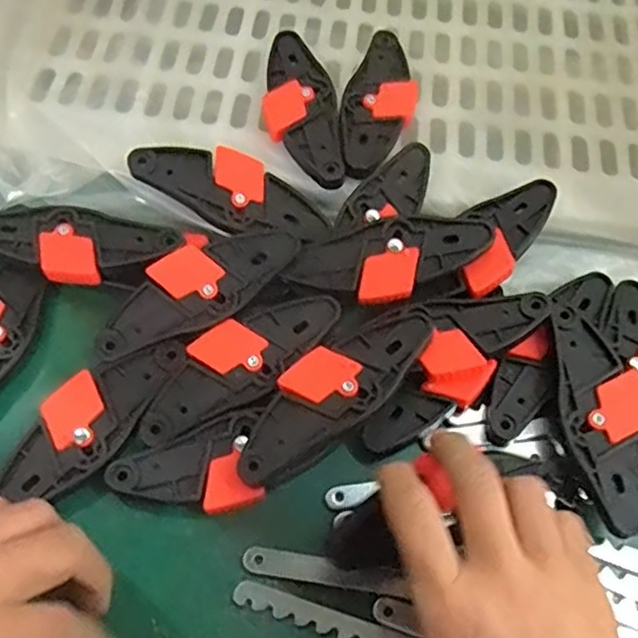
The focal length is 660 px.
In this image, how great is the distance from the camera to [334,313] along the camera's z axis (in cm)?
37.8

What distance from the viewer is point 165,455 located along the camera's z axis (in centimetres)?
35.0

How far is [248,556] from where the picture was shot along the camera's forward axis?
33.5 cm

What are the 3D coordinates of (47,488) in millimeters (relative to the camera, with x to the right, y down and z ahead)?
(-138, 86, 337)

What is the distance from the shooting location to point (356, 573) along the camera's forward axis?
334 millimetres

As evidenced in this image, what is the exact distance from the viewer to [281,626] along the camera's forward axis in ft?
1.061

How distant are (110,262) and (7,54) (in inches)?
6.76

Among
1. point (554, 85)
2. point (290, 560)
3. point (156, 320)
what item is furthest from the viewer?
point (554, 85)

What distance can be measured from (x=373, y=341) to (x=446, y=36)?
0.257 m

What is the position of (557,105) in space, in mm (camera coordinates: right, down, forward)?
(164, -146, 453)

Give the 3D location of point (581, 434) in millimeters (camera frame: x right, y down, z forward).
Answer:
(137, 60, 346)

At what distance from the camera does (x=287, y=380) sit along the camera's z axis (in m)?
0.352

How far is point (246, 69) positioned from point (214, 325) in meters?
0.196

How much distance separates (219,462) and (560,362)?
0.628 ft

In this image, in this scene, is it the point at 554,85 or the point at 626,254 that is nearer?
the point at 626,254

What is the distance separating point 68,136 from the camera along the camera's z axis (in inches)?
16.55

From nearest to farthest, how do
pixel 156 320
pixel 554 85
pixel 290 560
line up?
1. pixel 290 560
2. pixel 156 320
3. pixel 554 85

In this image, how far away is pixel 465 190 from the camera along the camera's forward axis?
415 mm

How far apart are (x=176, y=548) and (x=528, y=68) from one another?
0.391 meters

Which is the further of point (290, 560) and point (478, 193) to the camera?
point (478, 193)

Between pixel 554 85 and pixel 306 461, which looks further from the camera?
pixel 554 85

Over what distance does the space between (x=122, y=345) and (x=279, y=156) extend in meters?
0.154

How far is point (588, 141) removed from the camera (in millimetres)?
440
